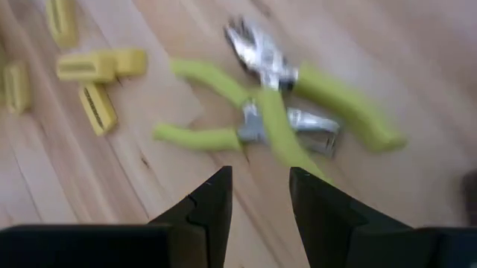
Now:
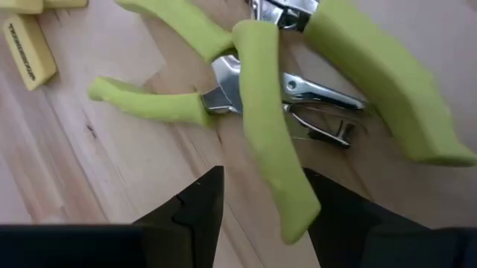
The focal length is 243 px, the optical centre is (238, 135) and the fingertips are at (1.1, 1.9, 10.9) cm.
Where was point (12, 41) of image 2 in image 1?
[85, 100]
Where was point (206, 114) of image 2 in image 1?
[240, 142]
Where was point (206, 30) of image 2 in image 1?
[237, 91]
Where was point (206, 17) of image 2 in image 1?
[236, 82]
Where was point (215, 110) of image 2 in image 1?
[245, 139]
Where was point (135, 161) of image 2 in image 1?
[182, 182]
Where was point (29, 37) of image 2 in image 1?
[100, 97]
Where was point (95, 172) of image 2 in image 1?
[147, 194]
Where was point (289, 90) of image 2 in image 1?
[293, 122]
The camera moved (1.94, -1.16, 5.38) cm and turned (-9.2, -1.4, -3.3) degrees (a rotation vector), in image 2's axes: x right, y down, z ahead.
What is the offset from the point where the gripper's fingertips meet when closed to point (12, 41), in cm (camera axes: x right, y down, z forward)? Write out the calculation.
Match in image 1: (85, 100)
Lens distortion: small
Corrected for the turn = (85, 100) rotated by (9.2, 1.4, 3.3) degrees = (91, 51)
Shift in x = 91 - 12 = 79 px
Pixels from centre = 91 - 238 = -147 px
Depth = (focal length * move right - pixels from centre * move ahead) / shift = (243 * 1.94 - (-147) * 5.38) / 79 = (471.42 - (-790.86)) / 79 = 1262.28 / 79 = 16.0 cm
Right of the camera = (x - centre x) * depth / focal length = (12 - 238) * 16.0 / 243 = -14.9 cm
Down from the camera = (y - centre y) * depth / focal length = (41 - 135) * 16.0 / 243 = -6.2 cm
From the fingertips = (right, down, depth) - fingertips = (-14.9, -6.2, 16.0) - (1.1, 1.9, 10.9) = (-16.0, -8.1, 5.1) cm
Between the fingers? no
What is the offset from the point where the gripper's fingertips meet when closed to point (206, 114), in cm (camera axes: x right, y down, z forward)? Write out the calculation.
Match in image 1: (240, 142)
Lens distortion: small
Corrected for the turn = (240, 142) rotated by (9.2, 1.4, 3.3) degrees = (247, 103)
Shift in x = 247 - 206 = 41 px
Pixels from centre = 247 - 238 = 9 px
Depth = (focal length * move right - pixels from centre * move ahead) / shift = (243 * 1.94 - 9 * 5.38) / 41 = (471.42 - 48.42) / 41 = 423 / 41 = 10.3 cm
Right of the camera = (x - centre x) * depth / focal length = (206 - 238) * 10.3 / 243 = -1.4 cm
Down from the camera = (y - centre y) * depth / focal length = (114 - 135) * 10.3 / 243 = -0.9 cm
From the fingertips = (right, down, depth) - fingertips = (-1.4, -0.9, 10.3) - (1.1, 1.9, 10.9) = (-2.5, -2.8, -0.6) cm
Between the fingers? no
